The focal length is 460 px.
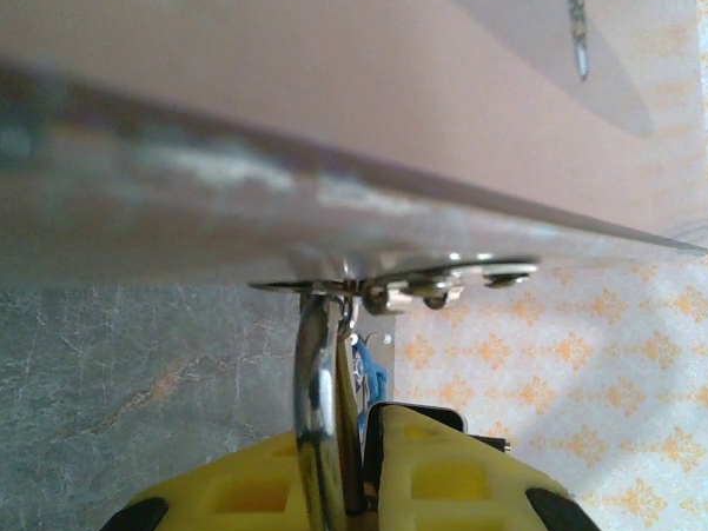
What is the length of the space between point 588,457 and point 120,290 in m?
0.719

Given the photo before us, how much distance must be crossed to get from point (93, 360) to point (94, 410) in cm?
1.6

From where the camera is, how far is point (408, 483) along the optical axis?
68 millimetres

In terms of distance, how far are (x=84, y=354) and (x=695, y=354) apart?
32.27 inches

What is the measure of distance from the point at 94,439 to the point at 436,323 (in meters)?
0.701

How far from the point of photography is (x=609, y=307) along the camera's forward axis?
0.752m

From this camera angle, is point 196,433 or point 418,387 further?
point 418,387

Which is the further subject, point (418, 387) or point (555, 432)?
point (418, 387)

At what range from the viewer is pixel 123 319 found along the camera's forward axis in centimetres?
16.7

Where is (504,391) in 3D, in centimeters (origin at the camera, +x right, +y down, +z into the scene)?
(24.1, 20.2, 74.0)

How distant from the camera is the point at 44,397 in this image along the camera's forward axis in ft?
0.443

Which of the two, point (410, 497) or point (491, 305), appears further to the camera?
point (491, 305)

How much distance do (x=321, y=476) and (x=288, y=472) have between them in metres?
0.012

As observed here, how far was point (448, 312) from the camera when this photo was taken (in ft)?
2.675

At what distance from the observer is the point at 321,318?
62 mm

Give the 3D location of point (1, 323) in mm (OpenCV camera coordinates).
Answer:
(-95, 16, 123)

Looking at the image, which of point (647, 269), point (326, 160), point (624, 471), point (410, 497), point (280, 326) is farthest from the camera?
point (647, 269)

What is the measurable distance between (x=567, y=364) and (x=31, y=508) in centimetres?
74.7

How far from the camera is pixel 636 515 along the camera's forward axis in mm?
634

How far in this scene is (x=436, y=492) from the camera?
71 mm

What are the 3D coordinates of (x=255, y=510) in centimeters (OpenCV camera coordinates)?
(-1.4, 3.4, 6.4)

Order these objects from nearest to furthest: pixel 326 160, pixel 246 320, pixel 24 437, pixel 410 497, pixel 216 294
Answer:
pixel 326 160 < pixel 410 497 < pixel 24 437 < pixel 216 294 < pixel 246 320

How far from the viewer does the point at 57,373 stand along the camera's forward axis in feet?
0.457
